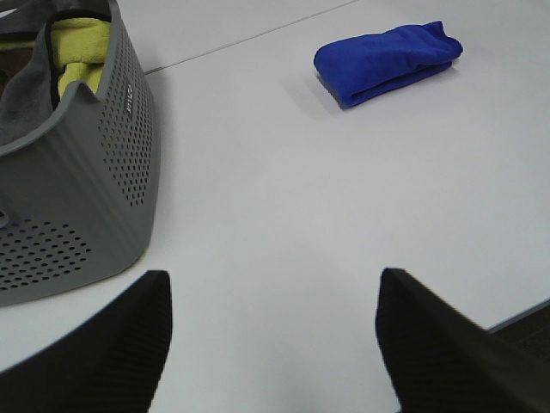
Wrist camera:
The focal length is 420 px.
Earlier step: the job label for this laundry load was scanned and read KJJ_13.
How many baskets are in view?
There is one basket in view.
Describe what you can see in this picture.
A folded blue cloth lies on a white surface, with a grey perforated basket of cloths on the left and two dark gripper fingers at the bottom.
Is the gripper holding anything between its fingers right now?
No, it's empty.
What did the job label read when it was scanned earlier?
The job label read KJJ_13.
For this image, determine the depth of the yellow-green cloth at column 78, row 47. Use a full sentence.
The z-distance from the camera to the yellow-green cloth at column 78, row 47 is 49.4 cm.
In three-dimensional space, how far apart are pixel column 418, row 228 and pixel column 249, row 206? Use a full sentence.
The 3D distance between pixel column 418, row 228 and pixel column 249, row 206 comes to 18.1 cm.
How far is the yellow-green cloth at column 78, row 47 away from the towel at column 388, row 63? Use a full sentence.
The segment joining the yellow-green cloth at column 78, row 47 and the towel at column 388, row 63 has a length of 37.3 cm.
